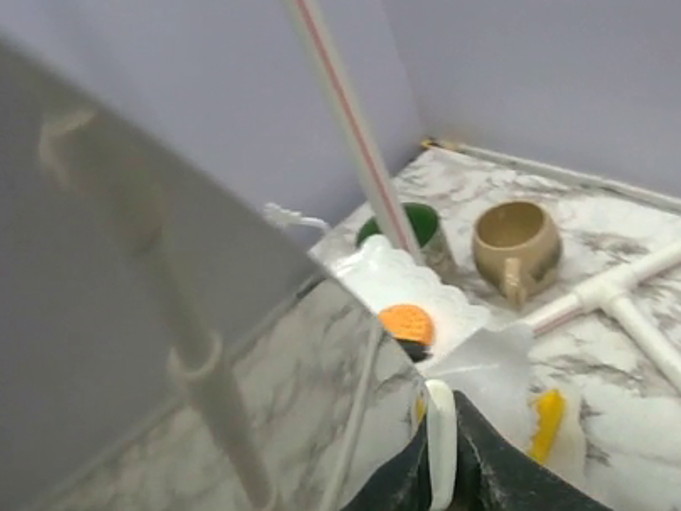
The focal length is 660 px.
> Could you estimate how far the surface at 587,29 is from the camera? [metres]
Approximately 0.748 m.
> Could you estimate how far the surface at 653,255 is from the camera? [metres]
Approximately 0.701 m.
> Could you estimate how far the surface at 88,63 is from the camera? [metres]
Approximately 0.794 m.
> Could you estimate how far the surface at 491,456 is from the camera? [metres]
Approximately 0.095 m.
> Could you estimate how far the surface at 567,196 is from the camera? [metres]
Approximately 0.870 m.
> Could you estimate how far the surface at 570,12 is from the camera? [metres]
Approximately 0.752 m.
